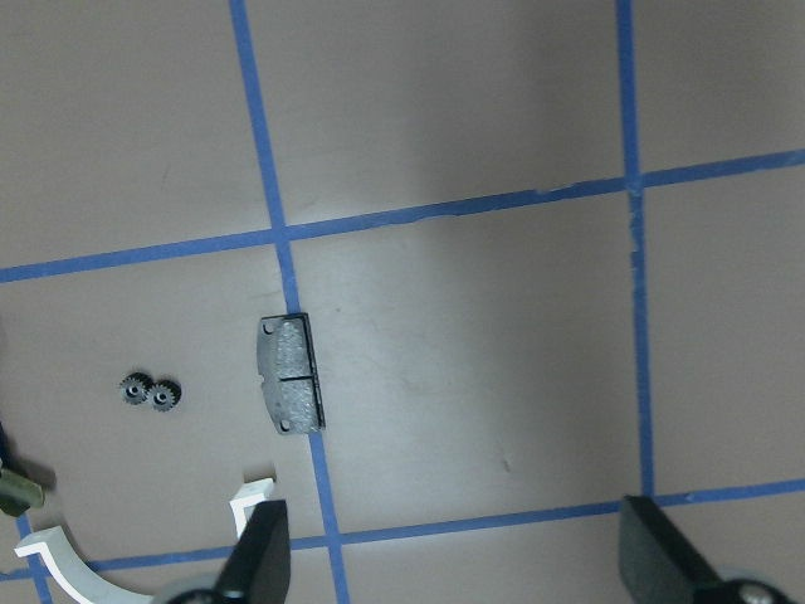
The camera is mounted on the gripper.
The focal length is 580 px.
The distance from the fingertips to the toothed twin gear at (135,386) is 354 mm.
